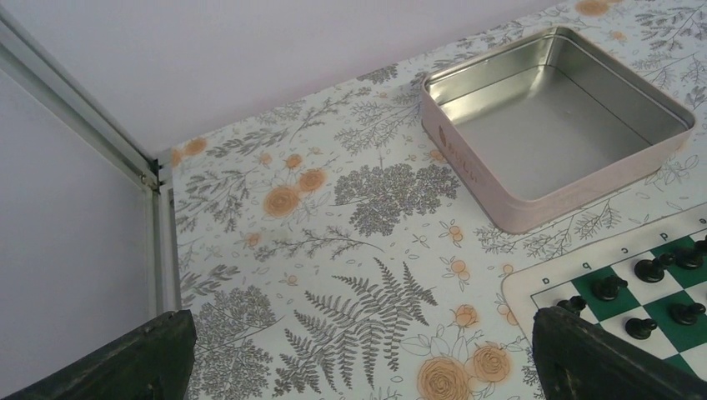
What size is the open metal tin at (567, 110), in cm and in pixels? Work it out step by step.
True size ≈ 19.4 cm
Endpoints: (451, 165), (640, 77)
Apparent size = √((640 − 451)² + (165 − 77)²) = 208 px
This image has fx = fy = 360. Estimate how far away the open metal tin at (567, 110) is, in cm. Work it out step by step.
Distance = focal length × true size / apparent size = 360 × 19.4 / 208 = 33.6 cm
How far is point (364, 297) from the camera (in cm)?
32.5
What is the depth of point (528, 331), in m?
0.288
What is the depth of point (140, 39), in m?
0.381
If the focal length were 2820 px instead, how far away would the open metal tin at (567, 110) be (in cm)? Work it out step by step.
Distance = focal length × true size / apparent size = 2820 × 19.4 / 208 = 263.0 cm
